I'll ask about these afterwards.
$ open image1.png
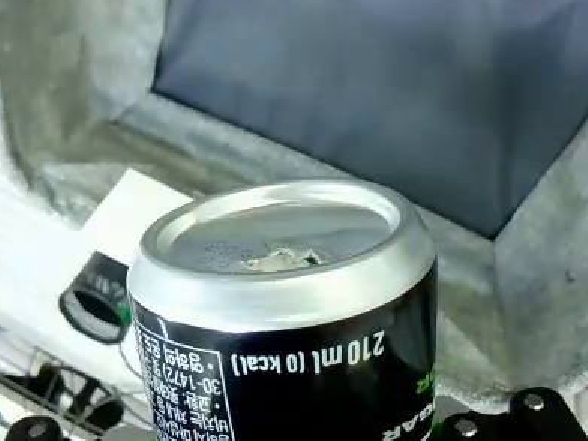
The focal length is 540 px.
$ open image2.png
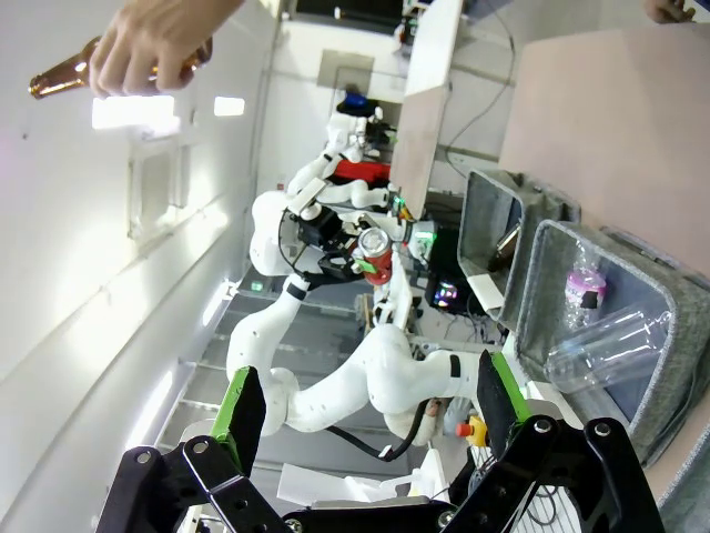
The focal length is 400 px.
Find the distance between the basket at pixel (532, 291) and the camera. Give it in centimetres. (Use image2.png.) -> 54.0 cm
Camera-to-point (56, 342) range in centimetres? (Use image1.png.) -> 76.6 cm
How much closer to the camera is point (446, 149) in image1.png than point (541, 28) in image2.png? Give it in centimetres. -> 179.2 cm
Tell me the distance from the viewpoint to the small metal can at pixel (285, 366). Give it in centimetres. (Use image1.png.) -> 8.7 cm
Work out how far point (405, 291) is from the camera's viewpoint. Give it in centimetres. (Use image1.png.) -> 9.4 cm
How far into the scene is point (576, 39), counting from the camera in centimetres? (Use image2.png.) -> 58.1 cm
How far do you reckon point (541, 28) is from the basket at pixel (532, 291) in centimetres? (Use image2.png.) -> 240.2 cm
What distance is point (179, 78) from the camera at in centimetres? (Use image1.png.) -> 27.5 cm
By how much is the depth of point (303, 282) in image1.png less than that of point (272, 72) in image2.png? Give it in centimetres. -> 518.4 cm
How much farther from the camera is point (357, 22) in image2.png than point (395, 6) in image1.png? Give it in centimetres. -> 488.8 cm
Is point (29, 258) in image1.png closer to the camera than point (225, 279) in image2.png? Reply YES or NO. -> YES
